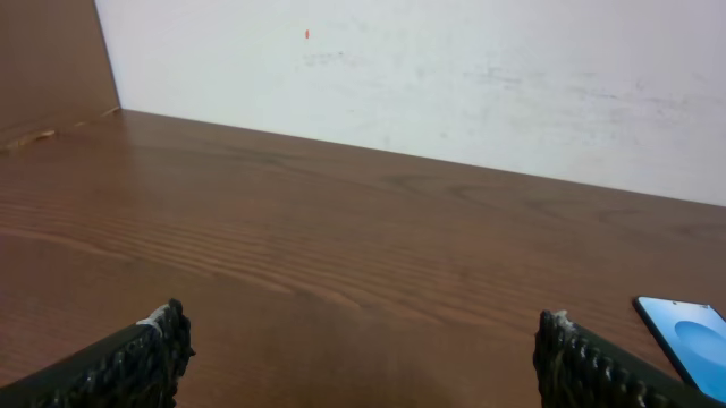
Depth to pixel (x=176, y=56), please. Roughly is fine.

Around 600 millimetres

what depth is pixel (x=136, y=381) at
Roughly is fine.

Around 79 millimetres

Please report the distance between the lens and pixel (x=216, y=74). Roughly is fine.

Around 604 millimetres

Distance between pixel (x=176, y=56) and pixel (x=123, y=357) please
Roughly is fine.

Around 650 millimetres

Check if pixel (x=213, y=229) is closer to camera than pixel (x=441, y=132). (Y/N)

Y

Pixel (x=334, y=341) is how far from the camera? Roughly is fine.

Around 290 millimetres

